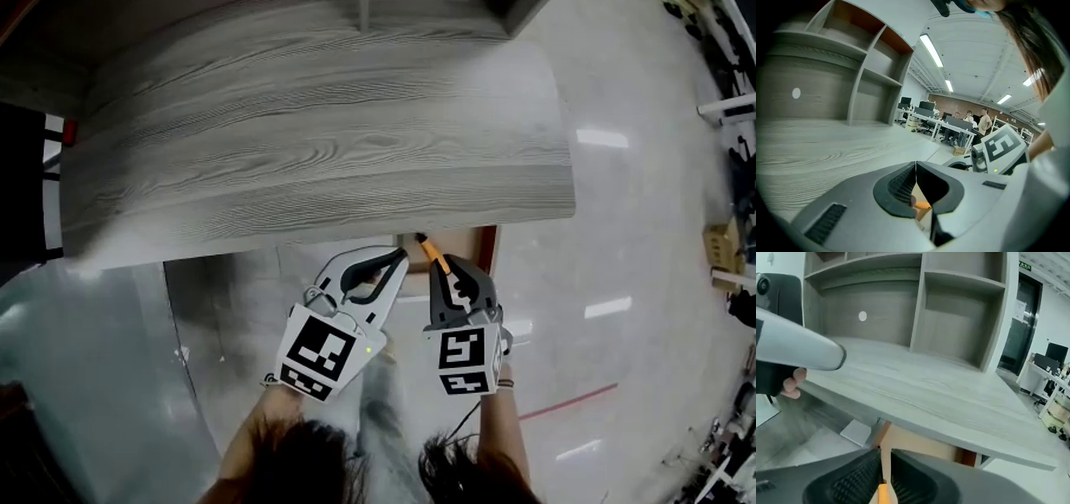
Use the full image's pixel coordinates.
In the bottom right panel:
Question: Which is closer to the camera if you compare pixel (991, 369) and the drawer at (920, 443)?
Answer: The drawer at (920, 443)

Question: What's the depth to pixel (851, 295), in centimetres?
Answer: Around 51.3 cm

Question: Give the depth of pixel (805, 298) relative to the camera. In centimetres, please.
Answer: Around 44.1 cm

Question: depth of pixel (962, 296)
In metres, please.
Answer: Around 0.430 m

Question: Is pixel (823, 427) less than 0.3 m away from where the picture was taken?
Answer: No

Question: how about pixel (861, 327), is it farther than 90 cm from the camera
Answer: No

